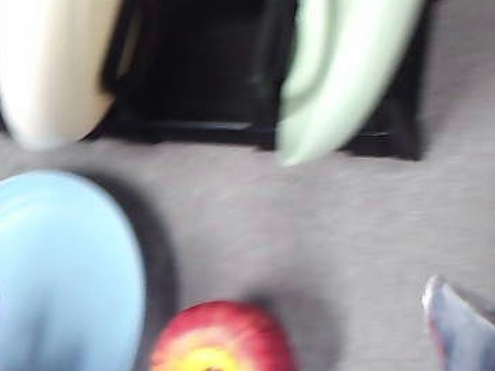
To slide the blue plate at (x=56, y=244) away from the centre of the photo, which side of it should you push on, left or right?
Right
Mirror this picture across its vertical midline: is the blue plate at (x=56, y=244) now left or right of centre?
Right
